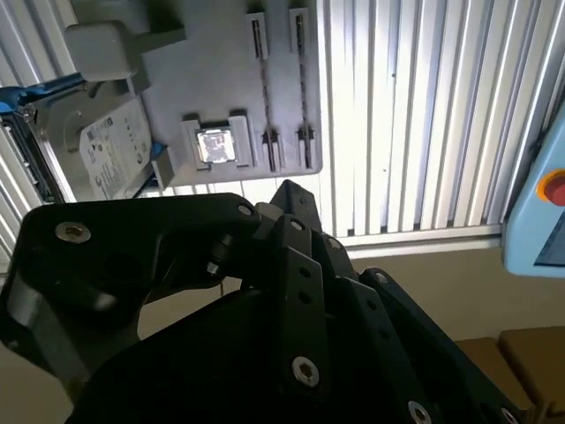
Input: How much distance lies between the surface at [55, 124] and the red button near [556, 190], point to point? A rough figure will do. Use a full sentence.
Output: Measured in 3D, the distance from the surface at [55, 124] to the red button near [556, 190] is 17in.
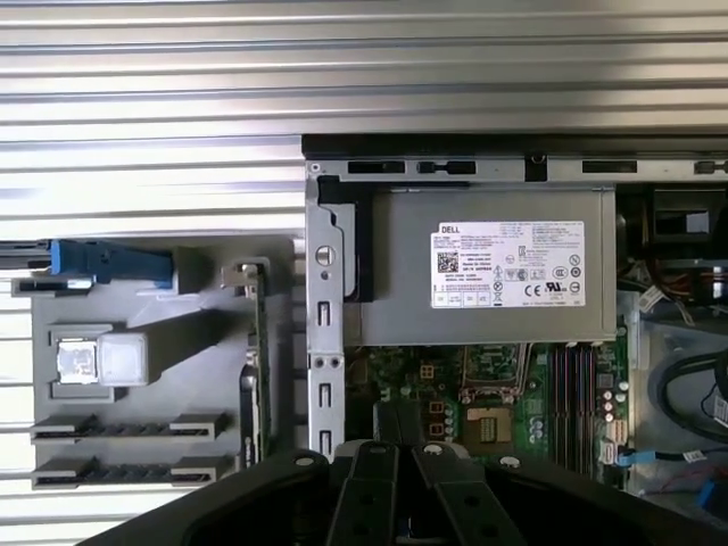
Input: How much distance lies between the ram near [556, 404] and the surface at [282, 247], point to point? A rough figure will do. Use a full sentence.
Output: Measured in 3D, the distance from the ram near [556, 404] to the surface at [282, 247] is 10in.
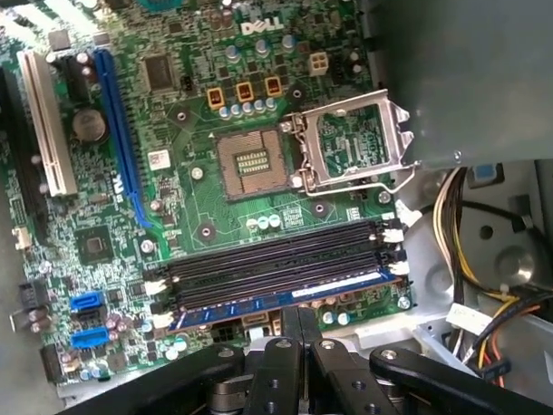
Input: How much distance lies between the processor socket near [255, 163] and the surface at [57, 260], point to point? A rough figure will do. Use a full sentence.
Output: Measured in 3D, the distance from the processor socket near [255, 163] to the surface at [57, 260] is 6in.
